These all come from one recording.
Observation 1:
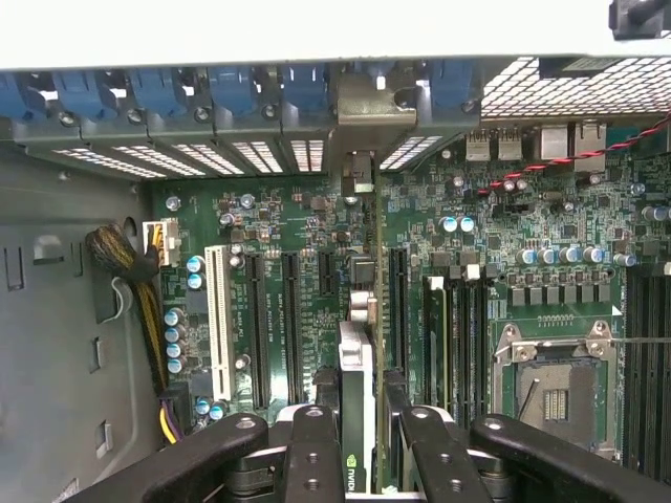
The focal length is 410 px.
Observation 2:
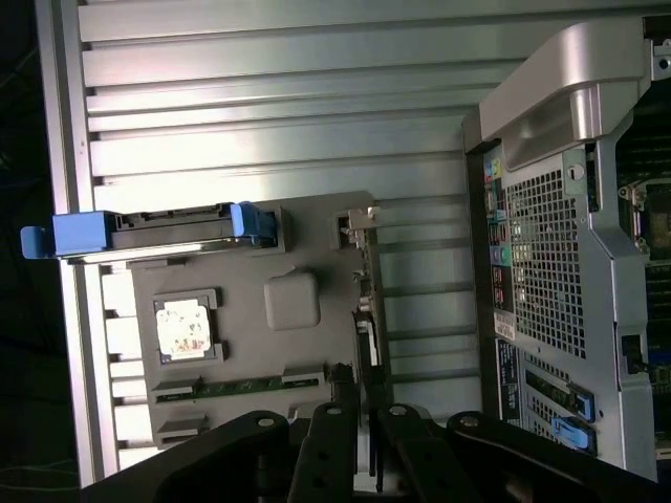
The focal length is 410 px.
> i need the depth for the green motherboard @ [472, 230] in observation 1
I'd say 24cm.
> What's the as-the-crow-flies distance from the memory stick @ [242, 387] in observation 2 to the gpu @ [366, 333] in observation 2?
I'd say 13cm.
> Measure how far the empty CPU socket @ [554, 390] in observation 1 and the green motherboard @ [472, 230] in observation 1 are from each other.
Best guess: 11cm.
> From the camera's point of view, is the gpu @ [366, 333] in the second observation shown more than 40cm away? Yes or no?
No
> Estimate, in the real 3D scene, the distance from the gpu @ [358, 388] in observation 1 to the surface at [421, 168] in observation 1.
It's about 15cm.
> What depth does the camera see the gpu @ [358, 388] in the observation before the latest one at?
Looks like 14cm.
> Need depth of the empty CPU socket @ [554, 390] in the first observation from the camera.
Close to 25cm.
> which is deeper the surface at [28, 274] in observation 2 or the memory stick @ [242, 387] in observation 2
The surface at [28, 274] in observation 2 lies farther out.
